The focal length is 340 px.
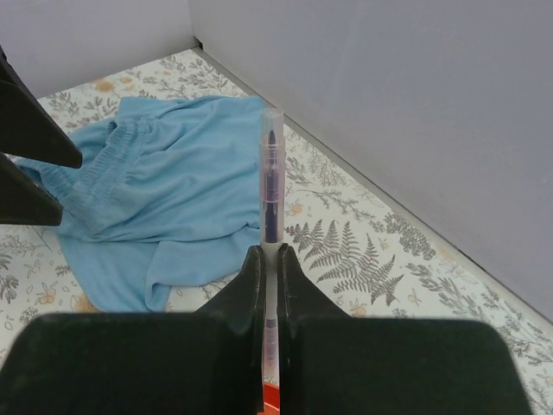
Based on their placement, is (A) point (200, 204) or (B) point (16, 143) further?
(A) point (200, 204)

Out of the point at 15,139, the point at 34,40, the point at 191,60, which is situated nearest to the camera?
the point at 15,139

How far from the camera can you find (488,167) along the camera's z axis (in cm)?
38.7

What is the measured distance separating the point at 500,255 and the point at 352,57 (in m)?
0.321

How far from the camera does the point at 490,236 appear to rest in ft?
1.401

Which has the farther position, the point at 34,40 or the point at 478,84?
the point at 34,40

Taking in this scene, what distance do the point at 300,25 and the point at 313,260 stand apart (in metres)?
0.337

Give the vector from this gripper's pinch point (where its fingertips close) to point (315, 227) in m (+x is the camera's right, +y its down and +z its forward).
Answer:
(0.052, 0.002, 0.296)

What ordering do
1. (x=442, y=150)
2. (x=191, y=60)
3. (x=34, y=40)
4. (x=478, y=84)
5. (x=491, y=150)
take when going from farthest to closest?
(x=191, y=60), (x=34, y=40), (x=442, y=150), (x=491, y=150), (x=478, y=84)

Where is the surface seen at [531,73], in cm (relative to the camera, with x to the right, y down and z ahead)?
(23.8, -12.8, 31.4)

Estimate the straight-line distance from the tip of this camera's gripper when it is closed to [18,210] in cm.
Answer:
14.2

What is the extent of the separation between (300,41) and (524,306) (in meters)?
0.468

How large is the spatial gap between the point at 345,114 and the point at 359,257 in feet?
0.714

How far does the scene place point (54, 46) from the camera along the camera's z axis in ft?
1.801

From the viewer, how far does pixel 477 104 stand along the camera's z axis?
0.363m

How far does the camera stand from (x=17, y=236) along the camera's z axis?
39.4 cm

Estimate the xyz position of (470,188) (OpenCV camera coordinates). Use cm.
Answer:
(23.9, -2.9, 41.6)

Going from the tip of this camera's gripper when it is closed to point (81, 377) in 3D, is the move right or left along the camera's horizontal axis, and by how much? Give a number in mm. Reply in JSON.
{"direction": "left", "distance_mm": 17}

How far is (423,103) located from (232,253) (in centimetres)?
29.0

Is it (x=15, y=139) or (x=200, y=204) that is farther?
(x=200, y=204)

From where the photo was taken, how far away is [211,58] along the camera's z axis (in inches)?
26.80

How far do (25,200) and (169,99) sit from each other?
40.4 centimetres

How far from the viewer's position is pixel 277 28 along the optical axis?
52.4cm

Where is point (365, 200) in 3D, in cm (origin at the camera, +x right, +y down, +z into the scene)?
(12.5, -1.6, 48.3)

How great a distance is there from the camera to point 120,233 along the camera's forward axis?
39.1cm

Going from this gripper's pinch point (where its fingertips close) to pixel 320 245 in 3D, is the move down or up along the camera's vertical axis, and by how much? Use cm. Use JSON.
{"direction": "down", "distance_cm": 2.4}

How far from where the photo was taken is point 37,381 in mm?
30
